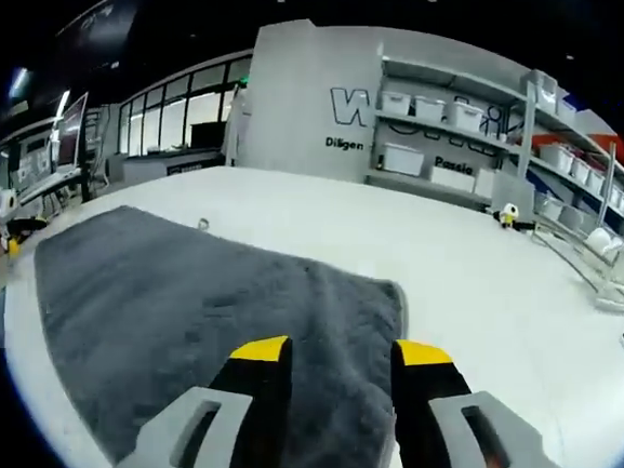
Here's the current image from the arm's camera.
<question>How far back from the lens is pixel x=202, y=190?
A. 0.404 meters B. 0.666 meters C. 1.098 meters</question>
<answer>B. 0.666 meters</answer>
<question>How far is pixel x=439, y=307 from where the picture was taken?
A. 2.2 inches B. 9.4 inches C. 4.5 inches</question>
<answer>B. 9.4 inches</answer>
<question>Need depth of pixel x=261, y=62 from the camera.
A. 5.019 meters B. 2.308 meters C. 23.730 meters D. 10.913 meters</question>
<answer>B. 2.308 meters</answer>
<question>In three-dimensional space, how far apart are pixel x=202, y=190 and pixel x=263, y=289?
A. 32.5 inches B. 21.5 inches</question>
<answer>B. 21.5 inches</answer>
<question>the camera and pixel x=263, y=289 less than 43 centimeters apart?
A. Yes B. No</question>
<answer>A. Yes</answer>
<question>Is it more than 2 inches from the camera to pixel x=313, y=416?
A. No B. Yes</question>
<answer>B. Yes</answer>
